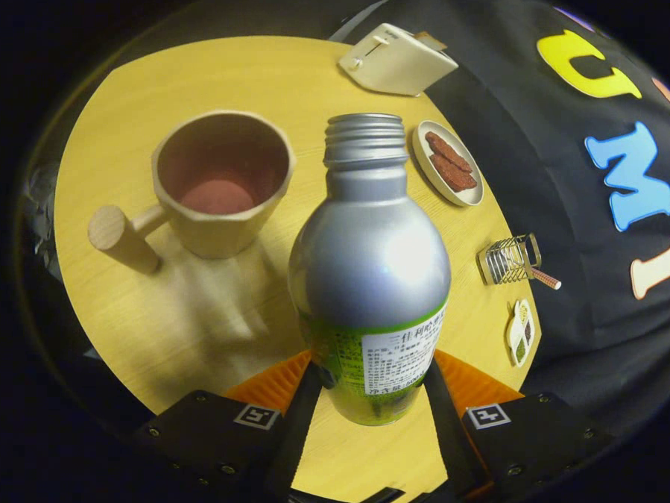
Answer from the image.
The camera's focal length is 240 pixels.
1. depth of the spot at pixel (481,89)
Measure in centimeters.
49.8 cm
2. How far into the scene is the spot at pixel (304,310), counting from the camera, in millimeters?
85 mm
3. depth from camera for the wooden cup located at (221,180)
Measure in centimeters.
20.8 cm
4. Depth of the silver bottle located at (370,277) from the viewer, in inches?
2.7 in
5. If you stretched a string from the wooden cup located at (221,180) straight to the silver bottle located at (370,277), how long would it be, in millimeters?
203 mm
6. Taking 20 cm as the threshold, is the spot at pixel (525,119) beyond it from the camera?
Yes
